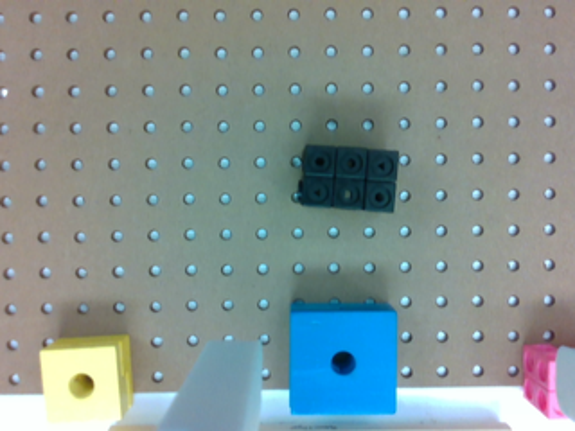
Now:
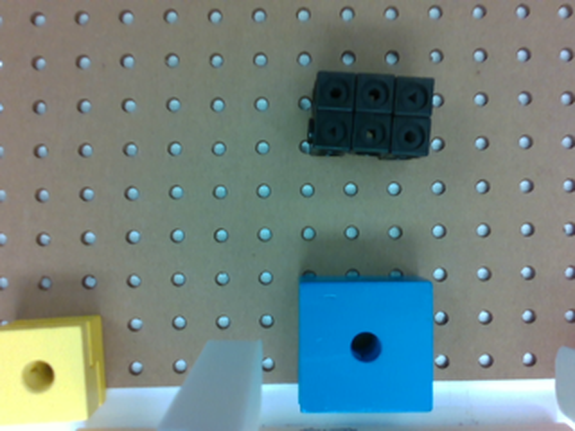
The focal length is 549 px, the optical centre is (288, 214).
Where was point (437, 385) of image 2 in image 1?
[402, 391]
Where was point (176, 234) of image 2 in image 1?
[190, 268]
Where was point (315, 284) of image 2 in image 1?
[303, 313]
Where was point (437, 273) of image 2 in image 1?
[404, 301]
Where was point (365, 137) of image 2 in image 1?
[344, 196]
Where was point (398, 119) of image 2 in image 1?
[369, 183]
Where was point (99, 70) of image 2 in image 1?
[126, 135]
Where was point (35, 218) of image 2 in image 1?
[74, 255]
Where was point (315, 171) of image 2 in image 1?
[304, 217]
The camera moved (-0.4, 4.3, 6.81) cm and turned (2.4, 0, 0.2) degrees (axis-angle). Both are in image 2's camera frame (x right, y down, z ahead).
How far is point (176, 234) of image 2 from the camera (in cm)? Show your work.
Match in image 1: (190, 268)
Lens distortion: small
Without the rotation = (190, 268) rotated by (-2.4, 0, -0.2) degrees = (190, 292)
Shift in y = 292 − 234 = 58 px
Pixels from centre = 292 − 214 = 78 px
Depth = (focal length × move down − pixels from centre × move ahead) / shift = (549 × 4.3 − 78 × 6.81) / 58 = (2360.7 − 531.18) / 58 = 1829.52 / 58 = 31.5 cm
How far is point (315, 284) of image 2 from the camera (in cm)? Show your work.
Match in image 1: (303, 313)
Lens distortion: small
Without the rotation = (303, 313) rotated by (-2.4, 0, -0.2) degrees = (304, 337)
Shift in y = 337 − 284 = 53 px
Pixels from centre = 337 − 214 = 123 px
Depth = (focal length × move down − pixels from centre × move ahead) / shift = (549 × 4.3 − 123 × 6.81) / 53 = (2360.7 − 837.63) / 53 = 1523.07 / 53 = 28.7 cm
